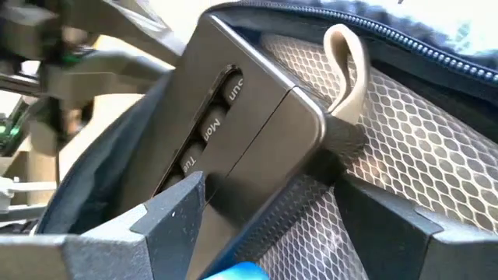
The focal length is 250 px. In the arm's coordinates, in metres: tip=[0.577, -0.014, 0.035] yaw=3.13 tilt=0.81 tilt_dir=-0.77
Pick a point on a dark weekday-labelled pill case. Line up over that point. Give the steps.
Dark weekday-labelled pill case: at (241, 127)
Where the gripper would land: (272, 184)
Error right in the picture ≈ -0.006 m
Error up in the picture ≈ 0.023 m
Picture right, in the arm's axes = (cos(yaw), sin(yaw)) = (cos(3.13), sin(3.13)) = (-1.000, 0.012)
Picture up, in the arm's axes = (-sin(yaw), cos(yaw)) = (-0.012, -1.000)
Move = error right × picture right + error up × picture up = -0.006 × (-1.000, 0.012) + 0.023 × (-0.012, -1.000) = (0.006, -0.023) m
New position = tip + move = (0.577, -0.014) + (0.006, -0.023) = (0.583, -0.037) m
Length of the move = √(0.006² + (-0.023)²) = 0.024 m
Lined up before the move (within 0.02 m)? 0.024 ≥ 0.02, so no
